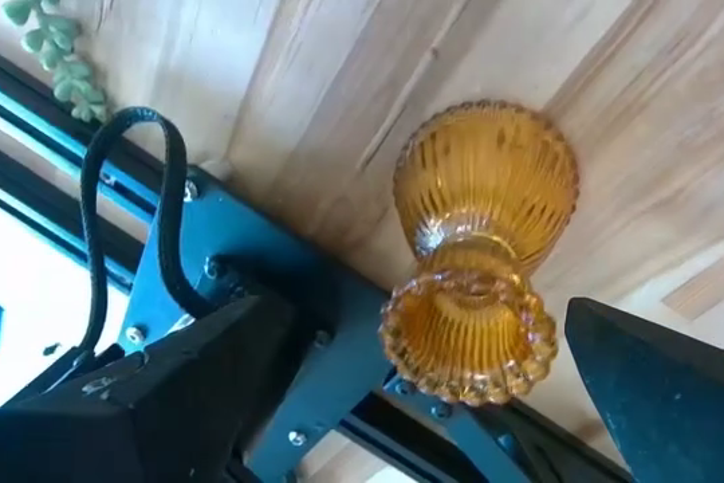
Relative to the gripper, how far over to the left or right is the amber candle stick holder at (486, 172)?
(1) left 1.0in
(2) right 1.0in
(2) right 1.0in
tcp to the amber candle stick holder along the approach axis, how far
(1) 10.2in
(2) 3.0in
(3) 1.6in
(4) 5.6in
(3) 1.6in
Seen from my wrist camera, is the amber candle stick holder above or below my line, and how far?
(1) up 1.2in
(2) down 1.2in
(1) up 1.2in
